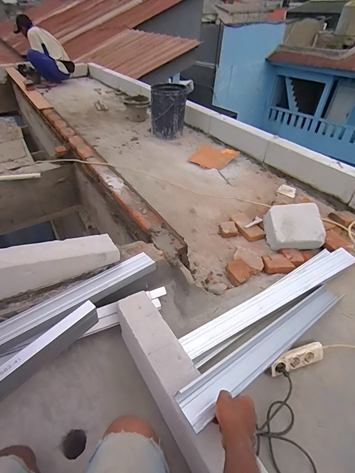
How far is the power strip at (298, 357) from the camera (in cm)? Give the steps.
Endpoints: (268, 368), (323, 348)
Actual size ≈ 18.5 cm
Apparent size = √((323 - 268)² + (368 - 348)²) = 59 px
Focal length ≈ 270 px
Depth = focal length × actual size / apparent size = 270 × 18.5 / 59 = 84.7 cm
